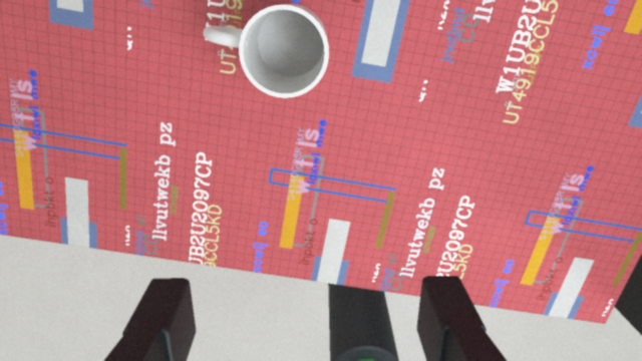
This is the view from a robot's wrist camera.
**Question:** How far does the mug at (279, 48) lie from the point of view of this shot? A rough figure will do. Answer in a sentence.
**Answer:** It's roughly 425 mm from the lens.

**Question:** Estimate depth: the surface at (558, 259). A rough figure will do. Answer in a sentence.
**Answer:** It's roughly 518 mm from the lens.

**Question:** How far does the surface at (381, 52) lie from the point of view of this shot? A rough figure will do. Tell me briefly.
**Answer:** About 430 mm.

**Question:** Please determine whether the surface at (569, 277) is closer to the camera than the surface at (504, 37).
**Answer:** No

